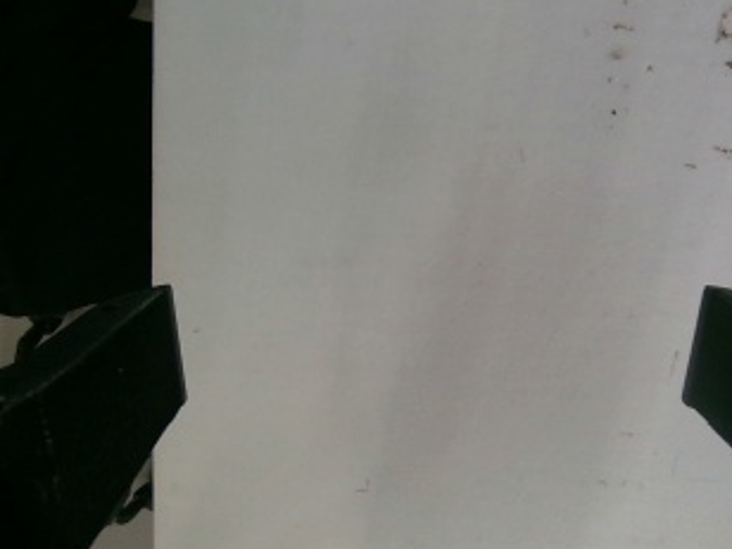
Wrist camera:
please estimate depth for the point at x=112, y=424
Measure in centimetres. No need to be exact. Just the number. -> 7
How far into the scene is the point at x=364, y=193, counting from the camera (centimetres)? No need to be exact. Just the number. -> 22
What distance is there between the point at x=650, y=412 and the point at x=224, y=424 (centimetres)? No need to be exact. Just the number. -> 20
Which one is less deep in the scene, the point at x=718, y=101 or the point at x=650, y=412? -> point at x=718, y=101
Report the point-to-point distance between the point at x=295, y=269 and the point at x=345, y=502. Measure in centimetres. No need to be exact. Just the number. -> 12
depth from camera for the point at x=224, y=424
Measure in centimetres. No need to be exact. Just the number. -> 24
